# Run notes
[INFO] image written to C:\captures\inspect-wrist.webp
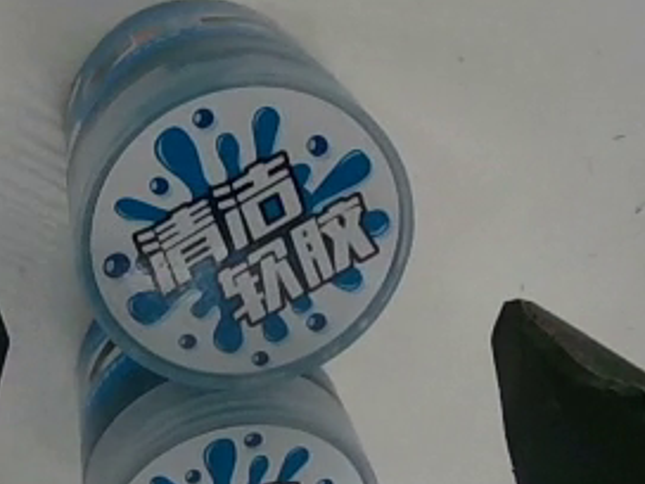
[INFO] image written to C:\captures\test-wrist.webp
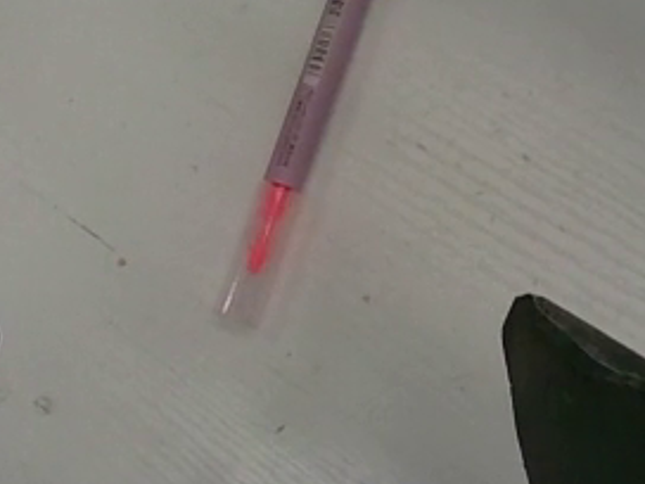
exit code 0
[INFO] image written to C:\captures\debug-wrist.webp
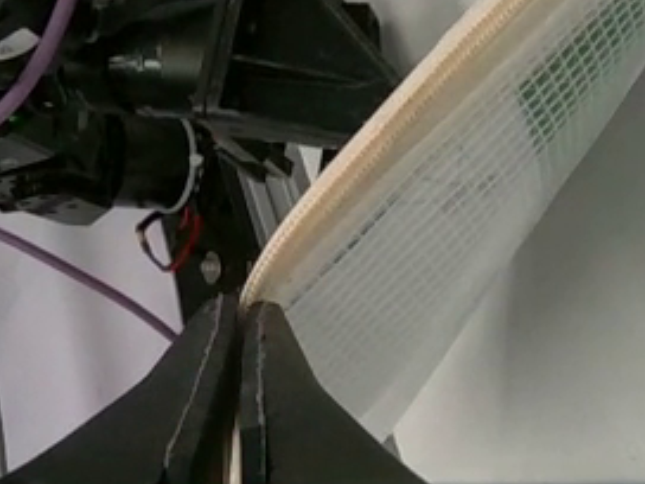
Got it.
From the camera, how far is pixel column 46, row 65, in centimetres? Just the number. 37.3
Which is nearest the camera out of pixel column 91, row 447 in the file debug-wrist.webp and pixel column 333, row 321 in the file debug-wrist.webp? pixel column 91, row 447 in the file debug-wrist.webp
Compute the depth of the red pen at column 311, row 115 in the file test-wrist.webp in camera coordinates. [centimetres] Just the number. 25.8
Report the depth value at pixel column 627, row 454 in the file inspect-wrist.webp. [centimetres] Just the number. 9.5
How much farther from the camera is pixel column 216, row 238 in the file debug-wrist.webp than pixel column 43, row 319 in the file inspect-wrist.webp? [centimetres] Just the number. 32.2
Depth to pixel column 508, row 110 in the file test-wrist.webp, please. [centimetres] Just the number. 25.8
